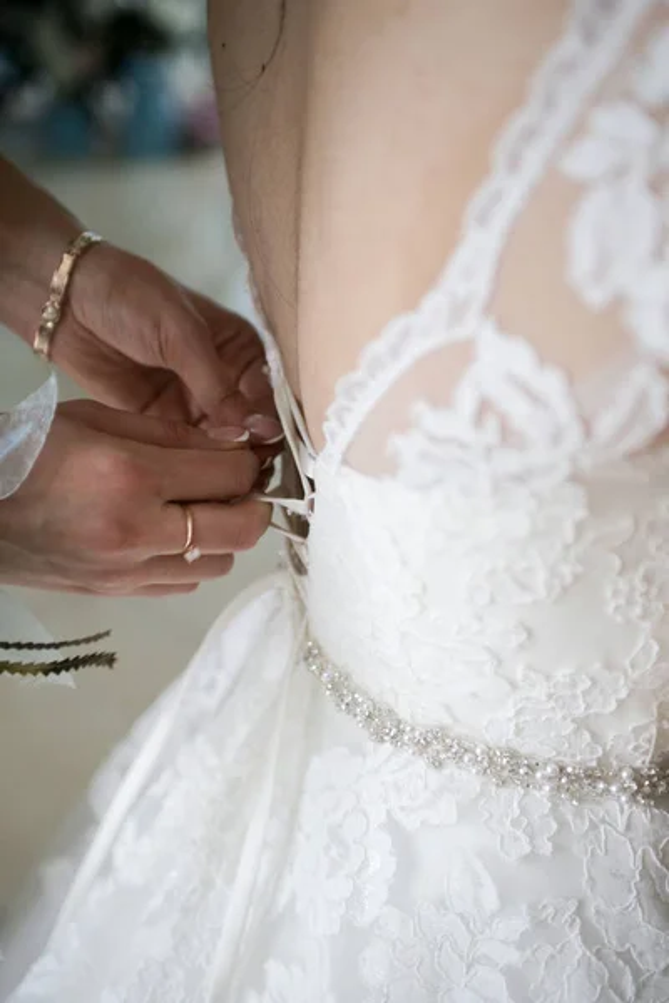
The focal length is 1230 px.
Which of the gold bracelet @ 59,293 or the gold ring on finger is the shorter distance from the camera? The gold ring on finger.
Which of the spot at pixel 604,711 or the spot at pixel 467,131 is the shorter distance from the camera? The spot at pixel 467,131.
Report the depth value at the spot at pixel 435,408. Around 349 millimeters.
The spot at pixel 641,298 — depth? Around 324 millimeters.
